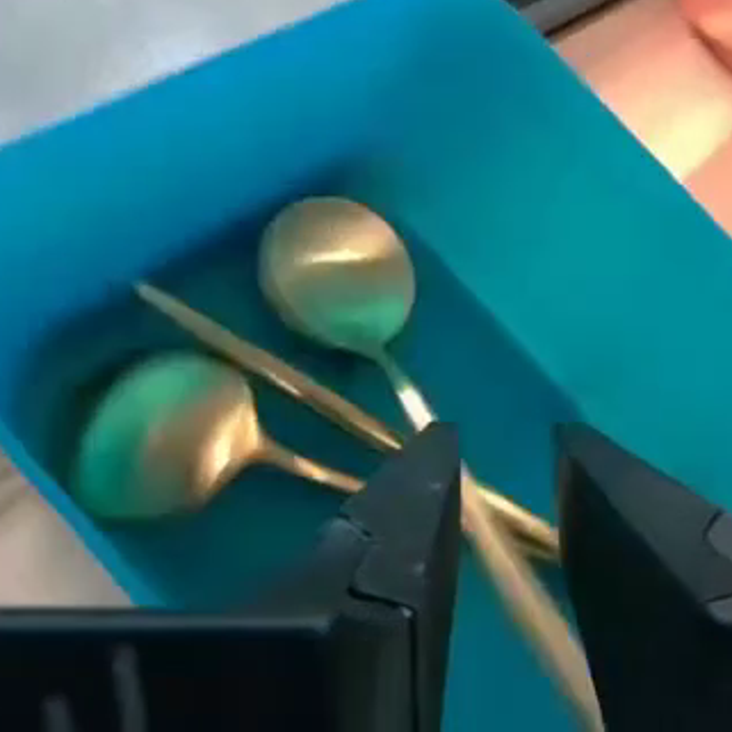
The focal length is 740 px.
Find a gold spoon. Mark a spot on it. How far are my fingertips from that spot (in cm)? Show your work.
Where the fingertips would meet: at (513, 457), depth ≈ 11.0 cm
Gold spoon: at (174, 436), depth ≈ 14.5 cm
Ahead = object depth - fingertip depth = 14.5 - 11.0 = 3.5 cm
Right of the fingertips ≈ -6.3 cm
Down from the fingertips ≈ 0.2 cm
Total distance = √(ahead² + right² + down²) = √(3.5² + (-6.3)² + 0.2²) = 7.2 cm
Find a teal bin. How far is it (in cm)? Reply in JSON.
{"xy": [605, 320], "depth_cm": 19.0}
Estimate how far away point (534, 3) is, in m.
0.24
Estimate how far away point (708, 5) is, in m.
0.29
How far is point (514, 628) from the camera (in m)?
0.17
